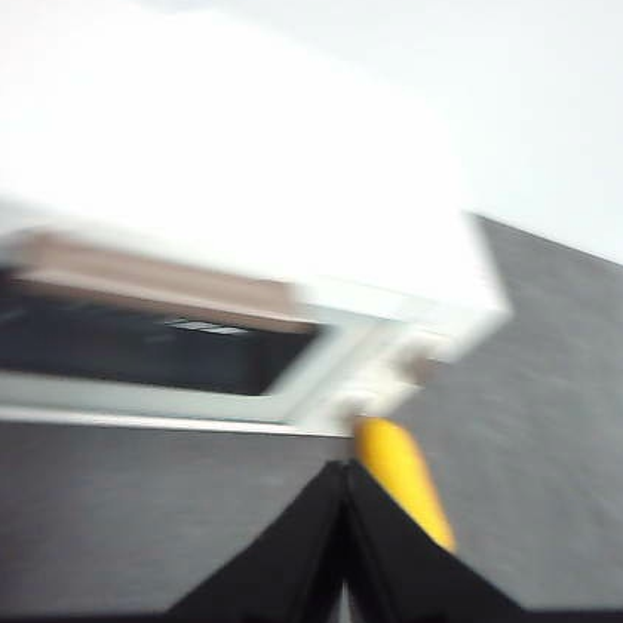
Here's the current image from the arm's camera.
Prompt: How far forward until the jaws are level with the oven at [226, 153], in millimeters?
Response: 258 mm

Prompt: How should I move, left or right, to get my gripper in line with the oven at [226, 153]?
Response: Left

